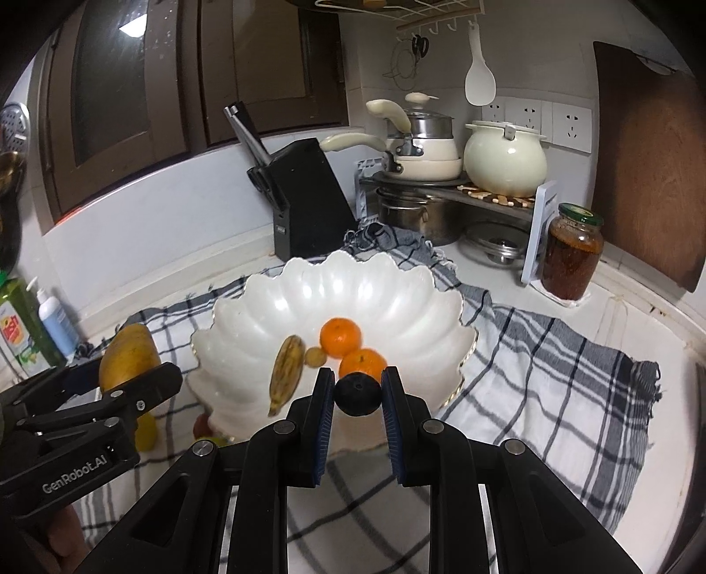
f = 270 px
| depth reading for the surface at (298, 445) | 0.07 meters |
| camera depth of the surface at (338, 82) | 0.53 meters |
| the surface at (426, 281) observed depth | 0.32 meters |
| the surface at (357, 243) depth value | 0.53 meters |
| sensor-to-surface at (393, 270) distance | 0.35 meters |
| distance from the surface at (357, 243) to the surface at (377, 489) | 0.44 meters |
